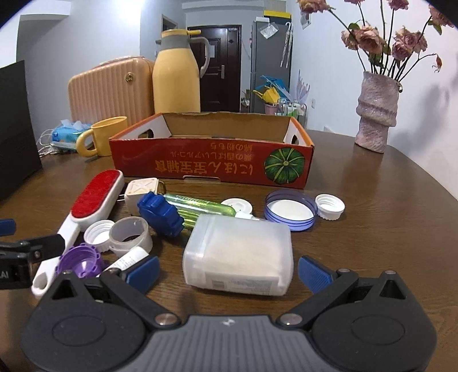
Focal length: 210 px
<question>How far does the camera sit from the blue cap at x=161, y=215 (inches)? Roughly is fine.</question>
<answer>Approximately 7 inches.</answer>
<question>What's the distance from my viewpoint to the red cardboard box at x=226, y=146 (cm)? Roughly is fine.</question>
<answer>Approximately 29 centimetres.</answer>
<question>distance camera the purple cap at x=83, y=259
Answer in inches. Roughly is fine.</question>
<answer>Approximately 7 inches.</answer>
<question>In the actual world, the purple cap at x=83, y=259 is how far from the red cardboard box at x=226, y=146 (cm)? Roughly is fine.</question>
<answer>Approximately 23 centimetres.</answer>
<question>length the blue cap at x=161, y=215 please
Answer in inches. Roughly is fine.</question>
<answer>Approximately 2 inches.</answer>
